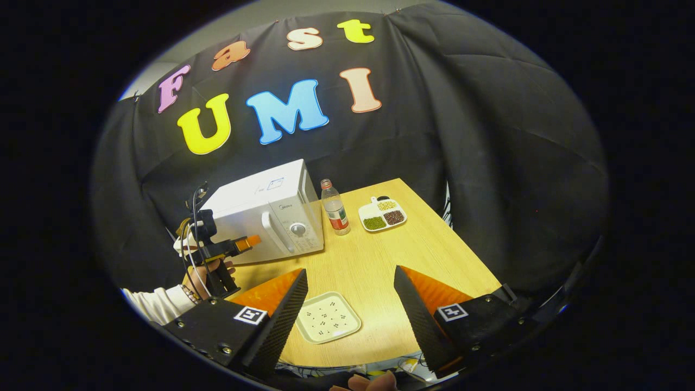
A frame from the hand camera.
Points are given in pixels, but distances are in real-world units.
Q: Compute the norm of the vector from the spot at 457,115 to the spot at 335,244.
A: ~80cm.
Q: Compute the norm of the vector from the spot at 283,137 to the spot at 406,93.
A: ~63cm.
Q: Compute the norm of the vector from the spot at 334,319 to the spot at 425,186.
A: ~84cm.
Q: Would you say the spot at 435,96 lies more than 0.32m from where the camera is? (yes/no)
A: Yes.
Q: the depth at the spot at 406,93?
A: ~66cm.
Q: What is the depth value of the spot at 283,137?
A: ~65cm.
